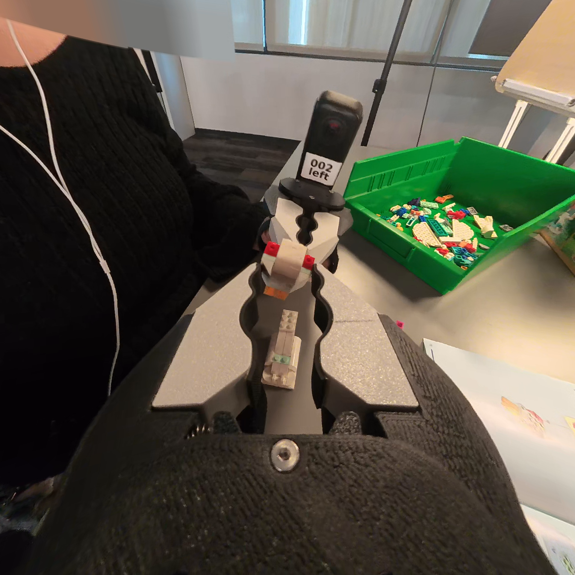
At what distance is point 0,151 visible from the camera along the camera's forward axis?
0.151m

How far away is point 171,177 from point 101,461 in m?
0.286

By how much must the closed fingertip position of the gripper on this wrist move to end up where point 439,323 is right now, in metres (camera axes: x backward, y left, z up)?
(-0.134, -0.181, -0.056)

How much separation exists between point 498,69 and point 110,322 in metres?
3.149

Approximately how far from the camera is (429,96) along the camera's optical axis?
7.231 ft

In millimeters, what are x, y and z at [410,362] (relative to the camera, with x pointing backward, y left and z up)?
(-75, -38, -23)

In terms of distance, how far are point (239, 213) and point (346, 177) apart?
322 mm

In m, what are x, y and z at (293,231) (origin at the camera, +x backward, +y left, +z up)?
(-0.192, -0.005, 0.045)

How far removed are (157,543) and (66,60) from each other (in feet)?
0.996

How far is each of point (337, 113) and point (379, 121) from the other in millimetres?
2826

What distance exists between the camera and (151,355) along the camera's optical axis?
78mm

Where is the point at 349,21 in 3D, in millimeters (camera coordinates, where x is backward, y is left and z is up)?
(-2056, -532, 2268)

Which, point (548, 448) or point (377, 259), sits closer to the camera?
point (548, 448)

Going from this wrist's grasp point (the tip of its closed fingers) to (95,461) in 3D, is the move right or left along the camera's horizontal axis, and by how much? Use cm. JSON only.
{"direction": "left", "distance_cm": 4.2}

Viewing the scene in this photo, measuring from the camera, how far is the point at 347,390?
0.219ft

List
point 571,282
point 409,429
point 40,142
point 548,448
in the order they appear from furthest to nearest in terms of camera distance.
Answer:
point 571,282
point 548,448
point 40,142
point 409,429

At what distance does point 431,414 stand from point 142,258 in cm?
25.1

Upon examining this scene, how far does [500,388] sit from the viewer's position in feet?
0.749

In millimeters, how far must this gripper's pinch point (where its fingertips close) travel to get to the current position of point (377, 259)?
249

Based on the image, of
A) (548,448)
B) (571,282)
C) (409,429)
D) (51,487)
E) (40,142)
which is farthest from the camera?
(571,282)

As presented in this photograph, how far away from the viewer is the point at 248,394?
0.239 ft

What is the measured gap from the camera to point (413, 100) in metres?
2.250

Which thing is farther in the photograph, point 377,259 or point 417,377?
point 377,259

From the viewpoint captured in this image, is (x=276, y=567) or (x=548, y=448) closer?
(x=276, y=567)

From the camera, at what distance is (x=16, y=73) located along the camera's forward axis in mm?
158

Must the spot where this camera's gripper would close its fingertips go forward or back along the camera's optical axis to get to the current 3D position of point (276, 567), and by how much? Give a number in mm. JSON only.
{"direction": "back", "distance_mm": 116}

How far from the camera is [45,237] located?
169mm
